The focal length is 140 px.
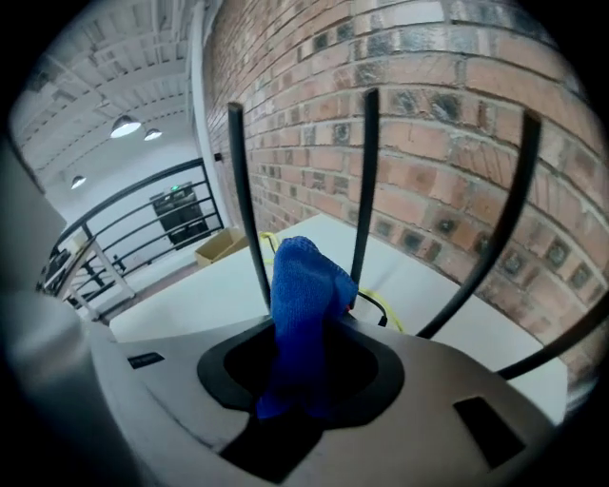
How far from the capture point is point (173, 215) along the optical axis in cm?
122.9

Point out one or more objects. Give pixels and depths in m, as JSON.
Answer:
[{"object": "blue cloth", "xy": [303, 295], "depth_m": 0.088}]

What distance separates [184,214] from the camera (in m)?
1.301

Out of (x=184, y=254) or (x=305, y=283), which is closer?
(x=305, y=283)

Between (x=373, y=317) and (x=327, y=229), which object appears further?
(x=327, y=229)

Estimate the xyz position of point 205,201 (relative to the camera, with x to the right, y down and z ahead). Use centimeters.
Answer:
(-106.0, -45.6, 133.0)

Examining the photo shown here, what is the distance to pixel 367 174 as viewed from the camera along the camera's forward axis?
0.275 feet

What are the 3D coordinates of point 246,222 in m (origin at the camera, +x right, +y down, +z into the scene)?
(-0.040, -0.015, 0.095)

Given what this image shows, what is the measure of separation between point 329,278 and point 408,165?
249 mm

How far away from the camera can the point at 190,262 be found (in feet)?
4.465

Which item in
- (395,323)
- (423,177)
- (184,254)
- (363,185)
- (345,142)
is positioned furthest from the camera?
(184,254)

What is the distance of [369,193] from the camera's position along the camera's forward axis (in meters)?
0.090

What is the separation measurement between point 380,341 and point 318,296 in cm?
4.5

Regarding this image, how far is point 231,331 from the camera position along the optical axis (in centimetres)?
7.1

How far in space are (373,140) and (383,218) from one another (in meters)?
0.248

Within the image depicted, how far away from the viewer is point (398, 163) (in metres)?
0.211

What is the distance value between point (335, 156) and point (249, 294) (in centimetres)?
34.6

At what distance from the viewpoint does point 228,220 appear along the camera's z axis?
1.429 meters
